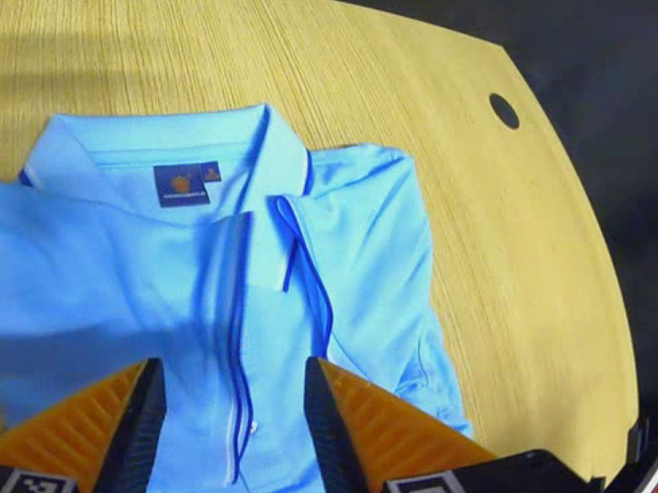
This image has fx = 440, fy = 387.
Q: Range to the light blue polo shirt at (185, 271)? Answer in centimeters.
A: 21.2 centimeters
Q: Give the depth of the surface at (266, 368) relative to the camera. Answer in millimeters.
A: 223 millimeters
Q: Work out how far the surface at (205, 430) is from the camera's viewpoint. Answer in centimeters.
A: 19.6 centimeters
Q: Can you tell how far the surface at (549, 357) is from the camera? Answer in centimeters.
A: 36.5 centimeters
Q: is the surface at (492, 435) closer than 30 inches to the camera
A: yes
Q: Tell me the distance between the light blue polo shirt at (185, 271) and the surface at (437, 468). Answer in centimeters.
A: 16.5 centimeters
